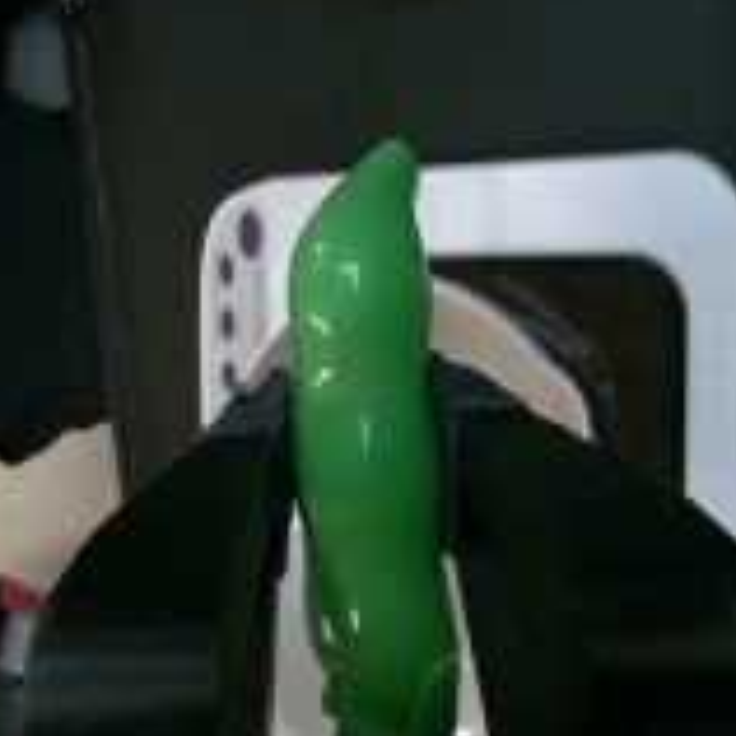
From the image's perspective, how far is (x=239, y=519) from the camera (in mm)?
89

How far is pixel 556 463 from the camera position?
0.100 m

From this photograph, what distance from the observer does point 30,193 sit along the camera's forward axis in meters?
0.595

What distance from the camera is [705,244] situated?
0.656 feet

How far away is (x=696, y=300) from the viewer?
203mm

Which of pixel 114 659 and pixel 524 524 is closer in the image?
pixel 114 659

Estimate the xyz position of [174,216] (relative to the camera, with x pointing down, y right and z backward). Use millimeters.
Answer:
(-49, -83, -307)

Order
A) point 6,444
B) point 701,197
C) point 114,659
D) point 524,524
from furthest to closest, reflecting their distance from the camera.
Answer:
point 6,444 → point 701,197 → point 524,524 → point 114,659

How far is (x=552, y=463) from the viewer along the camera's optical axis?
0.100 metres

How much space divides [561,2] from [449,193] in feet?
0.205

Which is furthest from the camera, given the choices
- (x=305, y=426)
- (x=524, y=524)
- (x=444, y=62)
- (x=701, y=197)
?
(x=444, y=62)

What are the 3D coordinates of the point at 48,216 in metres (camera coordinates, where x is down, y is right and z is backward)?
(-0.096, -0.270, -0.598)

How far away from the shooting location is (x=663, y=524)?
0.281 ft

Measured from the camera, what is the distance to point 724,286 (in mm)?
199

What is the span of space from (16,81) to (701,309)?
60.6 centimetres

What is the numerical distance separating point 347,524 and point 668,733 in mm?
51

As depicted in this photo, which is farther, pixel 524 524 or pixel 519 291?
pixel 519 291

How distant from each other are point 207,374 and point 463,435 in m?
0.196

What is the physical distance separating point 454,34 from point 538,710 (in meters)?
0.191

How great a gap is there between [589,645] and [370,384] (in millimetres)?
47

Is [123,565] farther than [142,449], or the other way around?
[142,449]

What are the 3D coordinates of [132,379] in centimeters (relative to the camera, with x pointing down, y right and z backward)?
(0.4, -10.6, -32.4)

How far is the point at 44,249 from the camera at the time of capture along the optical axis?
59.7 centimetres
